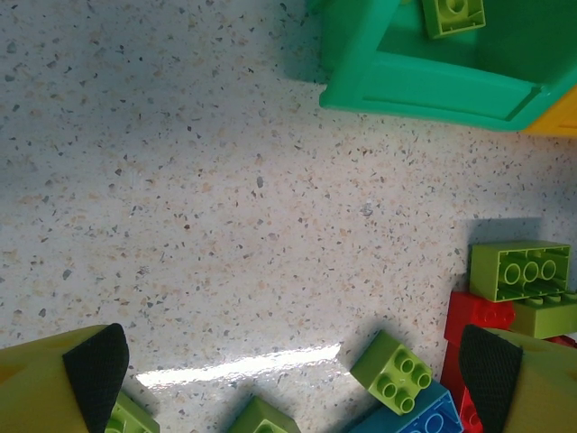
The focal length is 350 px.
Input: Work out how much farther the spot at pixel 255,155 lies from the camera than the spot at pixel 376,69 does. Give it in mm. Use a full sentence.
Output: The depth gap between the spot at pixel 376,69 and the farther spot at pixel 255,155 is 32 mm.
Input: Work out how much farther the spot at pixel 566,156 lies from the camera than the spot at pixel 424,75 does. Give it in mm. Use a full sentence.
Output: The depth gap between the spot at pixel 424,75 and the farther spot at pixel 566,156 is 99 mm.
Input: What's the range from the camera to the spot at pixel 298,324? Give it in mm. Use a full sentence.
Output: The spot at pixel 298,324 sits 190 mm from the camera.
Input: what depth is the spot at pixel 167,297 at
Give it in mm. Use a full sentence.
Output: The image puts the spot at pixel 167,297 at a depth of 166 mm.
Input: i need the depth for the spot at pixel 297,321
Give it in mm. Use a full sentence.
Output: In this image, the depth of the spot at pixel 297,321 is roughly 190 mm.
